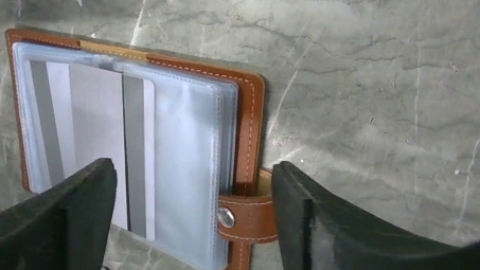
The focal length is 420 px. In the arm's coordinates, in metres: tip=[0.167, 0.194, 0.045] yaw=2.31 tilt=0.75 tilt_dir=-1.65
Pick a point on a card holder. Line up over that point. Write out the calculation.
Card holder: at (245, 210)
Where the gripper would land: (240, 136)
Error right in the picture ≈ 0.009 m
Error up in the picture ≈ -0.027 m
Picture right, in the arm's axes = (cos(yaw), sin(yaw)) = (cos(2.31), sin(2.31)) = (-0.674, 0.739)
Picture up, in the arm's axes = (-sin(yaw), cos(yaw)) = (-0.739, -0.674)
Move = error right × picture right + error up × picture up = 0.009 × (-0.674, 0.739) + (-0.027) × (-0.739, -0.674) = (0.014, 0.025) m
Target = tip + move = (0.167, 0.194) + (0.014, 0.025) = (0.181, 0.219) m
Distance to move = √(0.014² + 0.025²) = 0.029 m
Lined up before moving (within 0.02 m)? 0.029 ≥ 0.02, so no
